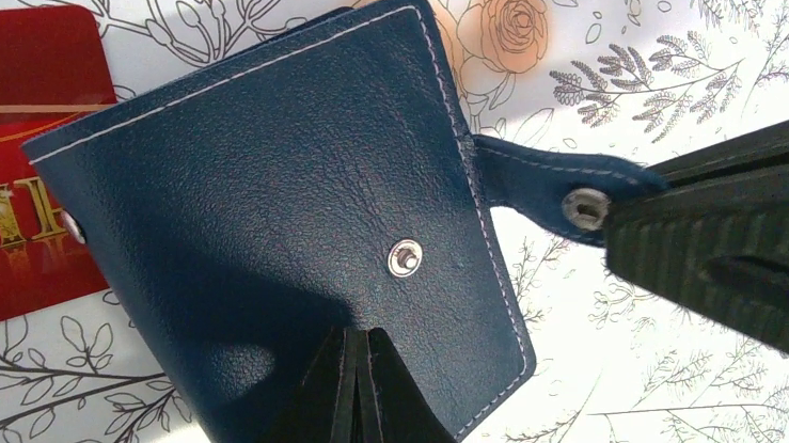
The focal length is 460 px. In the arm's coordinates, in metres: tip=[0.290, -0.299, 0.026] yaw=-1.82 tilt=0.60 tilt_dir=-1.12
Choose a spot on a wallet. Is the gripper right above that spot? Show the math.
Wallet: at (279, 191)
Where the gripper would land: (321, 323)
Error right in the picture ≈ -0.016 m
Error up in the picture ≈ 0.034 m
Picture right, in the arm's axes = (cos(yaw), sin(yaw)) = (cos(-1.82), sin(-1.82)) = (-0.247, -0.969)
Picture up, in the arm's axes = (-sin(yaw), cos(yaw)) = (0.969, -0.247)
Move = error right × picture right + error up × picture up = -0.016 × (-0.247, -0.969) + 0.034 × (0.969, -0.247) = (0.037, 0.007) m
New position = tip + move = (0.290, -0.299) + (0.037, 0.007) = (0.327, -0.292) m
Length of the move = √(0.037² + 0.007²) = 0.038 m
Lined up (within 0.02 m)? 0.038 ≥ 0.02, so no
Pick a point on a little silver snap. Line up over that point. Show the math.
Little silver snap: at (72, 226)
Where the gripper would land: (321, 323)
Error right in the picture ≈ -0.050 m
Error up in the picture ≈ 0.030 m
Picture right, in the arm's axes = (cos(yaw), sin(yaw)) = (cos(-1.82), sin(-1.82)) = (-0.247, -0.969)
Picture up, in the arm's axes = (-sin(yaw), cos(yaw)) = (0.969, -0.247)
Move = error right × picture right + error up × picture up = -0.050 × (-0.247, -0.969) + 0.030 × (0.969, -0.247) = (0.041, 0.041) m
New position = tip + move = (0.290, -0.299) + (0.041, 0.041) = (0.331, -0.258) m
Length of the move = √(0.041² + 0.041²) = 0.058 m
Lined up already (within 0.02 m)? 0.058 ≥ 0.02, so no
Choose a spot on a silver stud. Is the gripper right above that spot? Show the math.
Silver stud: at (405, 256)
Where the gripper would land: (321, 323)
Error right in the picture ≈ 0.013 m
Error up in the picture ≈ 0.019 m
Picture right, in the arm's axes = (cos(yaw), sin(yaw)) = (cos(-1.82), sin(-1.82)) = (-0.247, -0.969)
Picture up, in the arm's axes = (-sin(yaw), cos(yaw)) = (0.969, -0.247)
Move = error right × picture right + error up × picture up = 0.013 × (-0.247, -0.969) + 0.019 × (0.969, -0.247) = (0.015, -0.017) m
New position = tip + move = (0.290, -0.299) + (0.015, -0.017) = (0.305, -0.316) m
Length of the move = √(0.015² + (-0.017)²) = 0.023 m
Lined up (within 0.02 m)? 0.023 ≥ 0.02, so no
